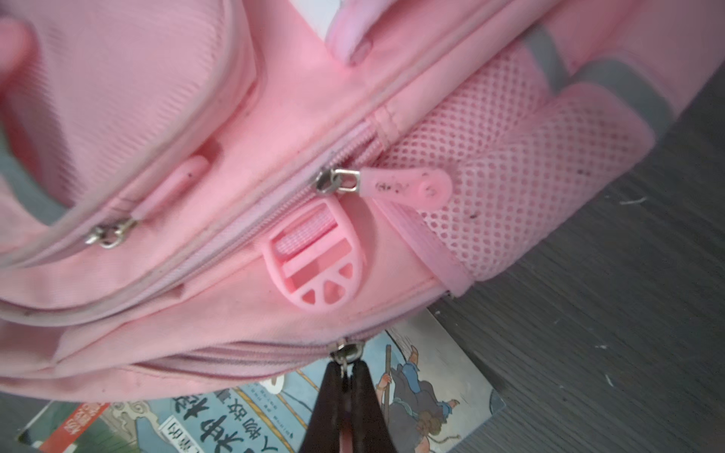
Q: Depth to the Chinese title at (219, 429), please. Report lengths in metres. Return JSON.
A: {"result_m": 0.154}
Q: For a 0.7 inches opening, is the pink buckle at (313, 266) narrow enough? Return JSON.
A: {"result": false}
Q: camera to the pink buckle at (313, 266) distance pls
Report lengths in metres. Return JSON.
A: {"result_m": 0.085}
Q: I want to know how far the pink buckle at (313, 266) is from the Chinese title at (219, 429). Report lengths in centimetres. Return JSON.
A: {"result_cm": 14.0}
